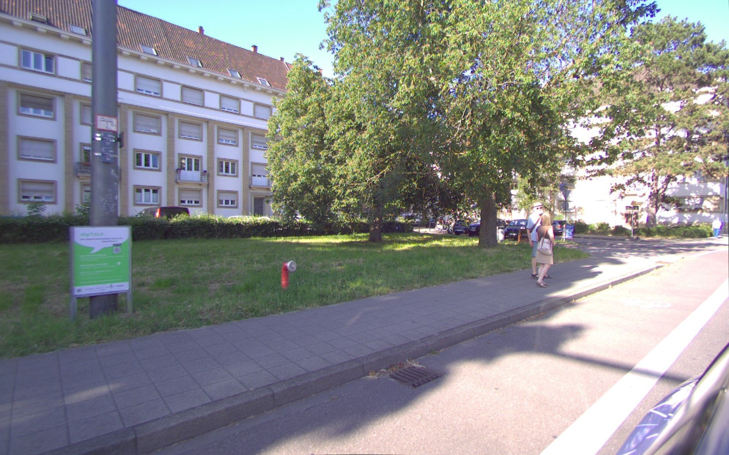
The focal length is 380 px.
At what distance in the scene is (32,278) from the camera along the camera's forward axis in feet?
24.3

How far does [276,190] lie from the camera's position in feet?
56.4

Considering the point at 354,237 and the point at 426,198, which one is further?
the point at 426,198

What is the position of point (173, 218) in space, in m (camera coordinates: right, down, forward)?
(-9.79, -0.21, 19.82)

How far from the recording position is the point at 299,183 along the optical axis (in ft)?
53.3

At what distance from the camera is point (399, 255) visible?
12498 mm

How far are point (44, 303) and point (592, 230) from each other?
136 feet

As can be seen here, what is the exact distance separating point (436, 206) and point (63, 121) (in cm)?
2940

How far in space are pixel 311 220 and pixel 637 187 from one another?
151 feet

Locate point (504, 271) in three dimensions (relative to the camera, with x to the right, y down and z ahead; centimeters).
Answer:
(375, 120, 975)

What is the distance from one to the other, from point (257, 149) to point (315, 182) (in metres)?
26.9

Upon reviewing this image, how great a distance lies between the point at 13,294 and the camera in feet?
20.1

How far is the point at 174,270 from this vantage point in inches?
351

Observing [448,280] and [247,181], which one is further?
[247,181]

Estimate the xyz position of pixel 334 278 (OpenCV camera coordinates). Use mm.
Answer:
(-532, 1124, 7917)

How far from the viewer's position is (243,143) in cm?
3936

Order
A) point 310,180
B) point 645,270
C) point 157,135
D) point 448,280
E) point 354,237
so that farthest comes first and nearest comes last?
point 157,135 → point 354,237 → point 310,180 → point 645,270 → point 448,280

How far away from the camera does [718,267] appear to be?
1184cm

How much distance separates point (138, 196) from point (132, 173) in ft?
6.38

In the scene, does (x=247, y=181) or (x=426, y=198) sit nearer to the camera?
(x=426, y=198)

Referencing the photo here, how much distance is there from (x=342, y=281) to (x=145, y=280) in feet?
12.8

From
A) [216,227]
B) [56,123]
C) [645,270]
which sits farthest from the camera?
[56,123]

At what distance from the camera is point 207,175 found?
122 feet
